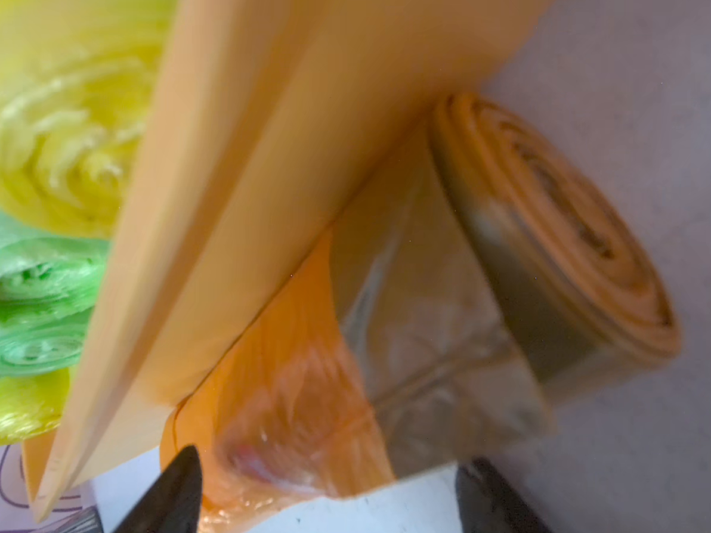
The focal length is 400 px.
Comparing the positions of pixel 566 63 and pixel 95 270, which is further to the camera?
pixel 95 270

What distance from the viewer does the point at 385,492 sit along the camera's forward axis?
0.127m

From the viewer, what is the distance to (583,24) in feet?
0.244

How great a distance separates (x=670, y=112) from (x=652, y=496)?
63 millimetres

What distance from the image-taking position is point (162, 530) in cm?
7.2

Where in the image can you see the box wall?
(331, 69)

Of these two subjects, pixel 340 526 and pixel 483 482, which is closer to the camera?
pixel 483 482

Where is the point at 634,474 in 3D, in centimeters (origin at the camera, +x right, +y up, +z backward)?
(5.1, -3.5, -8.0)

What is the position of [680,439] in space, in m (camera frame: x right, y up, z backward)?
(0.055, -0.027, -0.074)

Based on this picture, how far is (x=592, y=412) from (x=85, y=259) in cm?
14.1

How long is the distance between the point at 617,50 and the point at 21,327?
18.7cm

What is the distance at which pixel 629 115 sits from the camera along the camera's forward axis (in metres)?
0.072

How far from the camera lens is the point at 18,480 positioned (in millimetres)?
524

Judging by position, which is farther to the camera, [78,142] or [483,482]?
[483,482]

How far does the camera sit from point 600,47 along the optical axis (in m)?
0.073

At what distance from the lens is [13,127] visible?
52 millimetres

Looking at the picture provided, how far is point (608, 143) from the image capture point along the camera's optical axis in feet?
0.245

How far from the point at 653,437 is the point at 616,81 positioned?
2.32 inches
